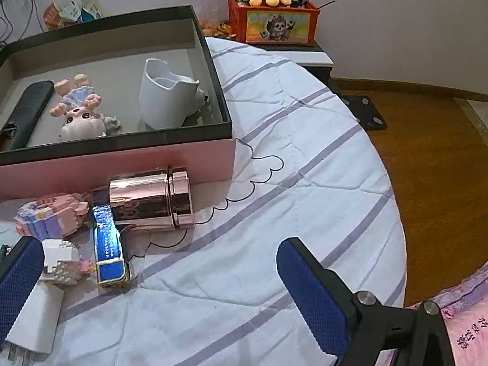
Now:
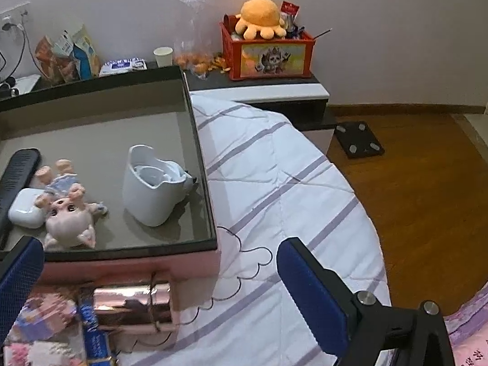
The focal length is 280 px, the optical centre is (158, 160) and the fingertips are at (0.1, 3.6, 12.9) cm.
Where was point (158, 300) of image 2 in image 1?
[176, 190]
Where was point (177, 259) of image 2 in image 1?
[193, 149]
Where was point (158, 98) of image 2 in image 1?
[169, 36]
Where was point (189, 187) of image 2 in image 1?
[201, 102]
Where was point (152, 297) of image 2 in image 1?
[169, 187]
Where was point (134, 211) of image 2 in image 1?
[148, 119]
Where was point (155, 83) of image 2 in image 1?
[166, 22]
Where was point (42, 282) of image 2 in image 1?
[55, 190]
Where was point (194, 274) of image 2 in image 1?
[209, 175]
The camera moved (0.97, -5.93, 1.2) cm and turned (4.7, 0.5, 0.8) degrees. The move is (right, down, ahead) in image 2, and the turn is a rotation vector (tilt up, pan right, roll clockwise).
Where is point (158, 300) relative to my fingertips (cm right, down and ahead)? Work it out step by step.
Same point in image 1: (176, 190)
Lens distortion: too large to triangulate
Depth ~ 16.0 cm
Right of the camera ~ 0.0 cm
Down from the camera ~ 8.8 cm
From the fingertips = (right, down, depth) - fingertips = (0.0, 8.8, 16.0) - (0.1, 3.6, 12.9) = (-0.1, 5.2, 3.1) cm
Would the fingertips close on that exact spot? no
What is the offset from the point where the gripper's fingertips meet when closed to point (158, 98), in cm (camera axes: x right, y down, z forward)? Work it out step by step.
Same point in image 1: (169, 36)
Lens distortion: too large to triangulate
Depth ~ 35.1 cm
Right of the camera ~ 0.1 cm
Down from the camera ~ -8.0 cm
From the fingertips = (right, down, depth) - fingertips = (0.1, -8.0, 35.1) - (0.1, 3.6, 12.9) = (0.0, -11.6, 22.2) cm
Would the fingertips close on that exact spot? no
